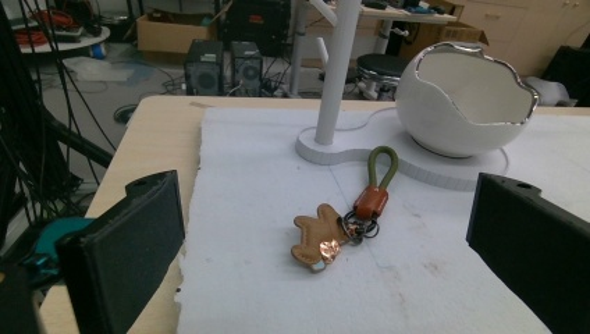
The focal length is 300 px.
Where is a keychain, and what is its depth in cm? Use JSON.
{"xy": [329, 231], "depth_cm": 22.4}
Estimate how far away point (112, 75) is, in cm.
209.2
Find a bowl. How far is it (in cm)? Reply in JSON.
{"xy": [465, 102], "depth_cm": 36.9}
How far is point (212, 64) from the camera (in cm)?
143.5
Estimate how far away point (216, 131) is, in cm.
34.5
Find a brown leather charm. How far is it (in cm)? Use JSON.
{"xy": [372, 201], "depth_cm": 25.8}
